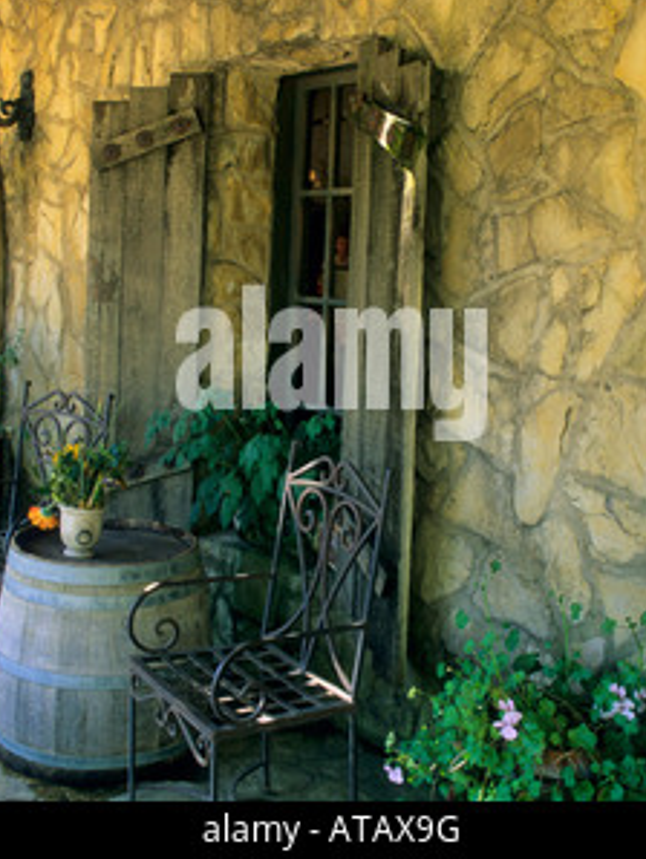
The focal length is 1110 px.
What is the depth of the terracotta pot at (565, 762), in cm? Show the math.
Endpoints: (537, 767), (587, 766)
Physical size ≈ 11.7 cm
Size in the image = √((587 - 537)² + (767 - 766)²) = 50 px
Distance = focal length × physical size / size in the image = 1110 × 11.7 / 50 = 259.7 cm
